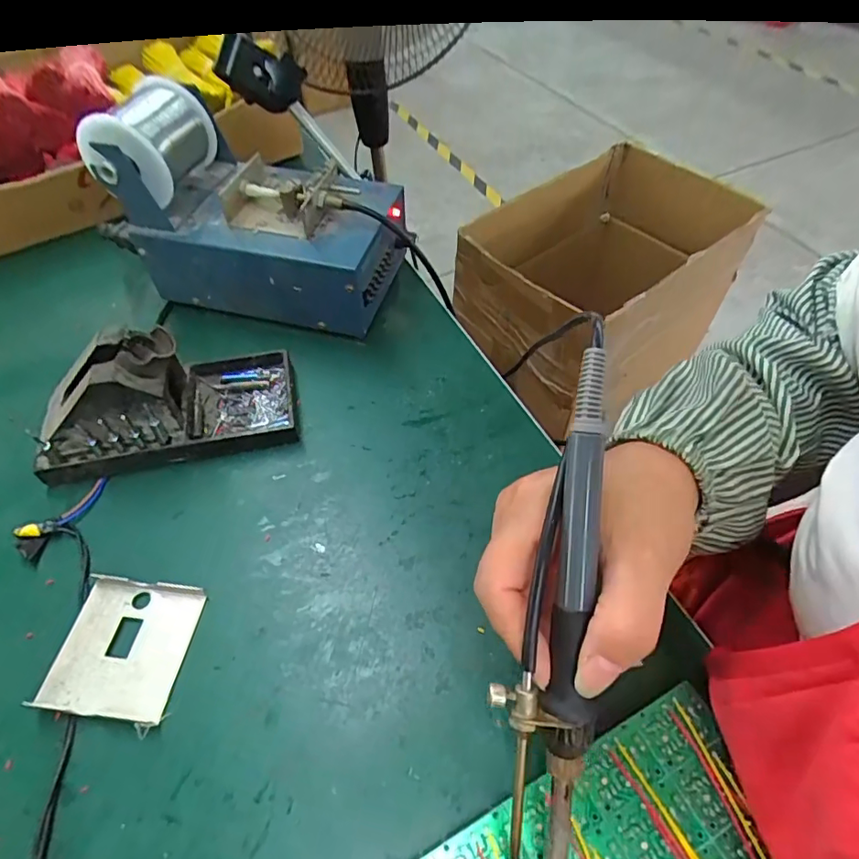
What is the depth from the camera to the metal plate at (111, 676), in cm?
29.0
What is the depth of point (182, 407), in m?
0.32
